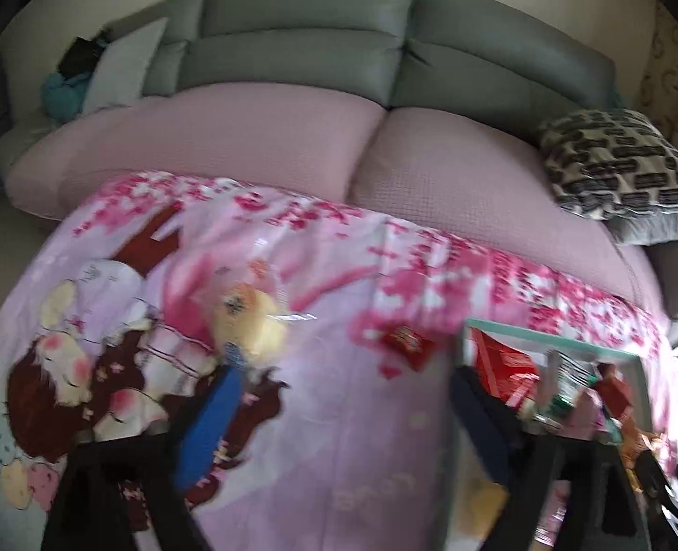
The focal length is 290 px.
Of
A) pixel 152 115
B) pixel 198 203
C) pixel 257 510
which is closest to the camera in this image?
pixel 257 510

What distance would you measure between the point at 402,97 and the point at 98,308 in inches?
34.35

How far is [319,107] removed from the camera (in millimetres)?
590

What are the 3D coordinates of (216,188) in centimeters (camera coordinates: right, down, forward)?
(-16.1, -11.6, 34.2)

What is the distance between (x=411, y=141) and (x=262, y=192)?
0.323 metres

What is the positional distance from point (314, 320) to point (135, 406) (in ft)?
0.567

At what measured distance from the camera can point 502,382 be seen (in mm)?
162

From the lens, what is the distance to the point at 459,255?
0.301 meters

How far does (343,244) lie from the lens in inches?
11.55

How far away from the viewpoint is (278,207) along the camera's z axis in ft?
1.053

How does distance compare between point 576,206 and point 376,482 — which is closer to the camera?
point 376,482

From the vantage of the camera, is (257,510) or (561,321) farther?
(561,321)

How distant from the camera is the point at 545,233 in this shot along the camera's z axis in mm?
353

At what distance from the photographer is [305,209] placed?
0.324m

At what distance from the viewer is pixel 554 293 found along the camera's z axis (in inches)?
11.06

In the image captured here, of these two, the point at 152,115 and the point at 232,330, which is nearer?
the point at 232,330

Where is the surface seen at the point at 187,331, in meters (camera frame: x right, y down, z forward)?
(-0.130, 0.046, 0.217)

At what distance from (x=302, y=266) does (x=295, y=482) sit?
187 millimetres

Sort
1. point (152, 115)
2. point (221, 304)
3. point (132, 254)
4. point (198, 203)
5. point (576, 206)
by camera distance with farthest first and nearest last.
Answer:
point (152, 115), point (576, 206), point (198, 203), point (132, 254), point (221, 304)

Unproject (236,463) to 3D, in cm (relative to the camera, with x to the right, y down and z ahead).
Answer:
(-7.2, 12.9, 15.9)

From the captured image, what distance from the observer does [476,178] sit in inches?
16.50

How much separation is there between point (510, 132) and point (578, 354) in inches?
28.10

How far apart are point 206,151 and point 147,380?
39.3 centimetres
